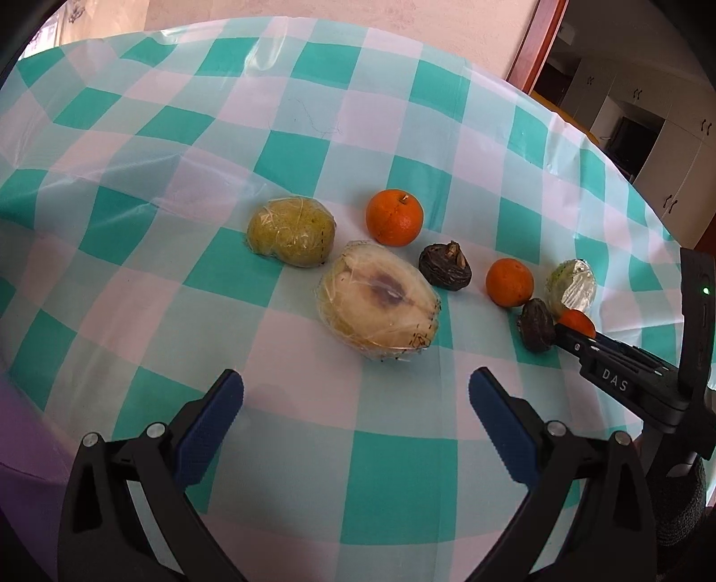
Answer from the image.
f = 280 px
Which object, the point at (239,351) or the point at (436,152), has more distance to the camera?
point at (436,152)
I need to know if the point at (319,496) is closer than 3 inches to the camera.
No
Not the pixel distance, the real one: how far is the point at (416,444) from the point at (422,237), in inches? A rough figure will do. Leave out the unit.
6
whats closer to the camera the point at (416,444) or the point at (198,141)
point at (416,444)
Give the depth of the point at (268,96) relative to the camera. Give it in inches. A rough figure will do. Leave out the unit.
8
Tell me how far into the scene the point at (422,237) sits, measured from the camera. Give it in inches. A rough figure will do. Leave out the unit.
9
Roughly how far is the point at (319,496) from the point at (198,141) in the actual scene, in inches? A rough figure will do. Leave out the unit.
10
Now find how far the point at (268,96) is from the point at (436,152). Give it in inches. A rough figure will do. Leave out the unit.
7
